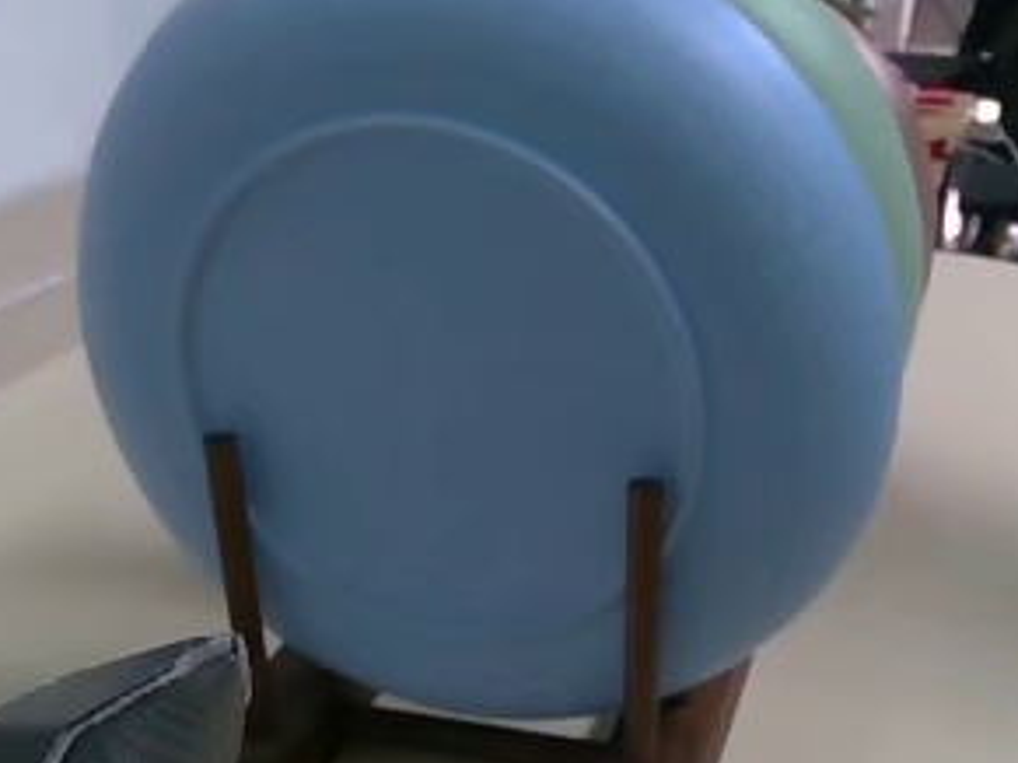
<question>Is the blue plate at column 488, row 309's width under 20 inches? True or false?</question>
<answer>true</answer>
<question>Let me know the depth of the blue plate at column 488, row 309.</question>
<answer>Approximately 26.0 centimetres.</answer>
